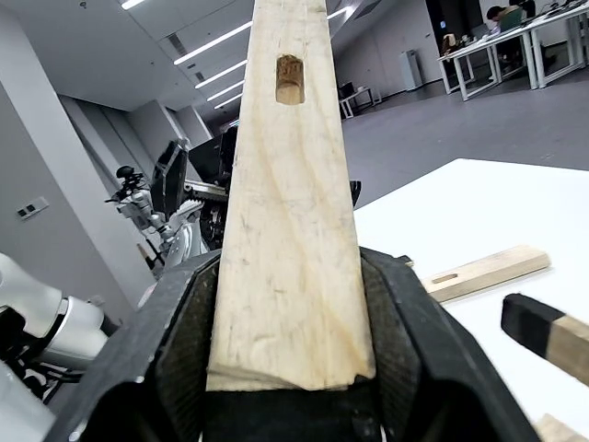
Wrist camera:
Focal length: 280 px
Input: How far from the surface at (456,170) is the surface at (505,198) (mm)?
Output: Best guess: 205 mm.
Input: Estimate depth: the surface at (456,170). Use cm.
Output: I'd say 66.6 cm.
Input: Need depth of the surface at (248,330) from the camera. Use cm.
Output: 6.9 cm.
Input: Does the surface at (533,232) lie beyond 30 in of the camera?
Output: No.
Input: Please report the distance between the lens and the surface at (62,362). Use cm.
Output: Estimated at 30.2 cm.
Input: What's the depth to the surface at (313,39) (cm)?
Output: Its depth is about 11.4 cm.
